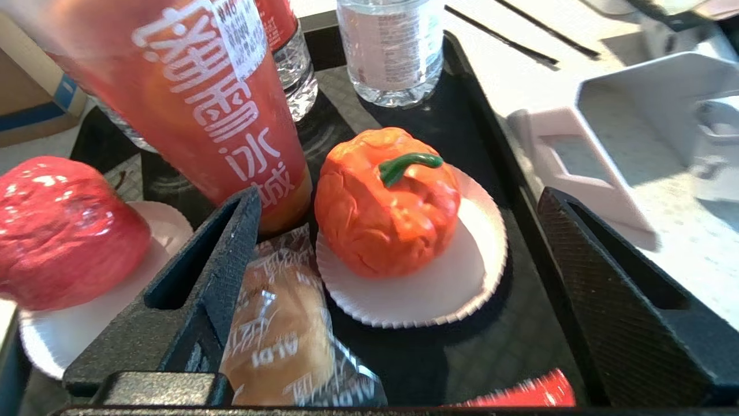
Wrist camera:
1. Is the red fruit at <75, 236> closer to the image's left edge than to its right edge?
yes
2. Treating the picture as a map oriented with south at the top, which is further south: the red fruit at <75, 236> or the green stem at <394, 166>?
the green stem
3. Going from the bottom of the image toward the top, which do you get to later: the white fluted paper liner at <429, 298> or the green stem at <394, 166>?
the green stem
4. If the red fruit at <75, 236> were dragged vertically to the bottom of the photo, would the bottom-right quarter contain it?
no
